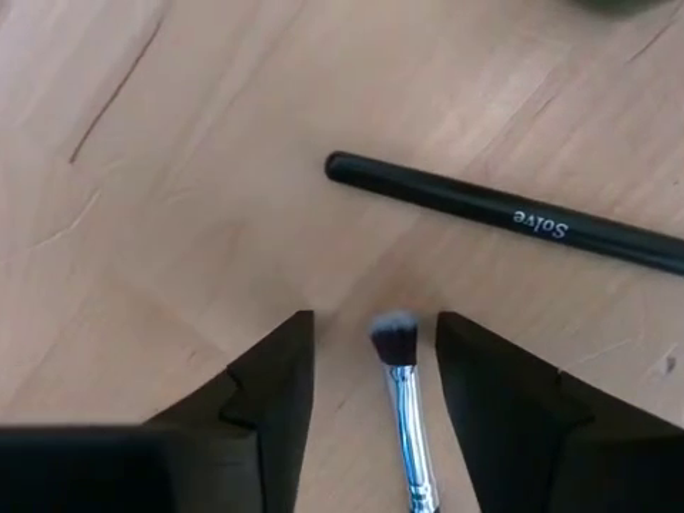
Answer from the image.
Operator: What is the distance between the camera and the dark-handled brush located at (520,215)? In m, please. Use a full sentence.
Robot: Looking through the camera, the dark-handled brush located at (520,215) is about 0.094 metres away.
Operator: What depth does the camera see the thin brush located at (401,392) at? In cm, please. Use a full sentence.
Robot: Relative to the camera, the thin brush located at (401,392) sits at a depth of 10.8 centimetres.
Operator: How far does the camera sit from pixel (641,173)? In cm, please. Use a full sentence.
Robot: The camera sees pixel (641,173) at a depth of 9.4 centimetres.
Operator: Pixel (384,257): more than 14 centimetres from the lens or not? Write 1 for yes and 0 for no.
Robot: 0
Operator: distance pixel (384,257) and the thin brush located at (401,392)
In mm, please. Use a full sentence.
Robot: The segment joining pixel (384,257) and the thin brush located at (401,392) has a length of 33 millimetres.
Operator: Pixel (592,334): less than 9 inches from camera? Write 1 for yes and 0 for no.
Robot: 1
